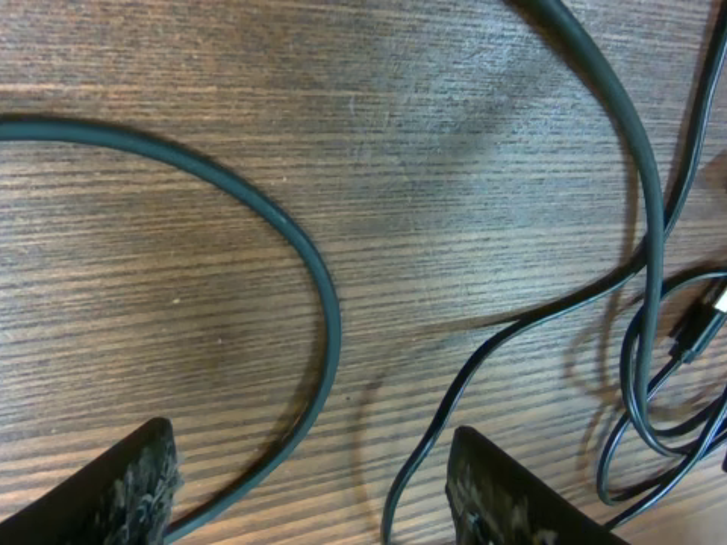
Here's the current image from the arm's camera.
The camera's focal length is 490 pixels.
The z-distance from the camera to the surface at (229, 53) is 9cm.
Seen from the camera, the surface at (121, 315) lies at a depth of 10cm.
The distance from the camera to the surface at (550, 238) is 14cm.
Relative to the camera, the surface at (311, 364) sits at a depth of 13cm.
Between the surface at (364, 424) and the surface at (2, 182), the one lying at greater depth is the surface at (364, 424).
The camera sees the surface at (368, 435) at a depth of 15cm.
